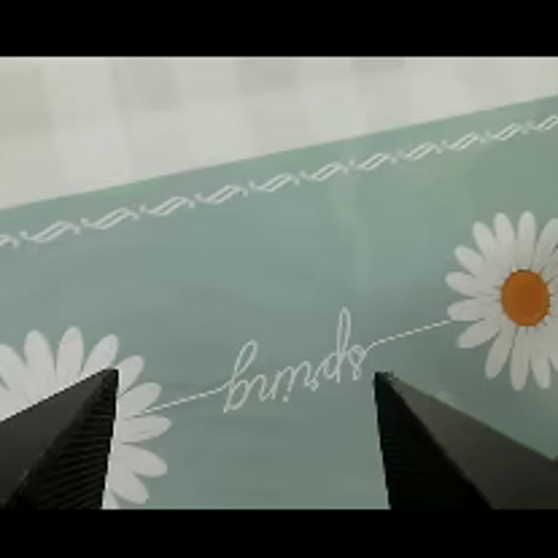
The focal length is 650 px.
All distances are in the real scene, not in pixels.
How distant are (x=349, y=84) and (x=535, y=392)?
0.793ft

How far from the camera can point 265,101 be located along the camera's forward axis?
415 millimetres

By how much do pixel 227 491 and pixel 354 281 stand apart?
5.97 inches

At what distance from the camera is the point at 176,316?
15.04 inches

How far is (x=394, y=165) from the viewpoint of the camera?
436mm

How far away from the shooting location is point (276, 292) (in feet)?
1.317

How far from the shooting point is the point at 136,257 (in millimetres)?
380

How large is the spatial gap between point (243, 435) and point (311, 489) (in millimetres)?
54

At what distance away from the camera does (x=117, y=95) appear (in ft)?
1.273

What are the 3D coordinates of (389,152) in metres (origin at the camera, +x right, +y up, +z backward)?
(0.073, 0.084, -0.436)

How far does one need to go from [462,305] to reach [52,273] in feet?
0.861

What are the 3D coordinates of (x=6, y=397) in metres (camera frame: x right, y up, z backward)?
(-0.150, -0.065, -0.350)

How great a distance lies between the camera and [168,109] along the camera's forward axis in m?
0.396

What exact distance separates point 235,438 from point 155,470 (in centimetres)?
5.0

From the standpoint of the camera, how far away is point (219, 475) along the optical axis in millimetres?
376

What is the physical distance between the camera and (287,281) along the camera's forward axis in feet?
1.327

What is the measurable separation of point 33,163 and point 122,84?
0.072m

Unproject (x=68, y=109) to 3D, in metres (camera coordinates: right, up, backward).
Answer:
(-0.124, 0.100, -0.379)
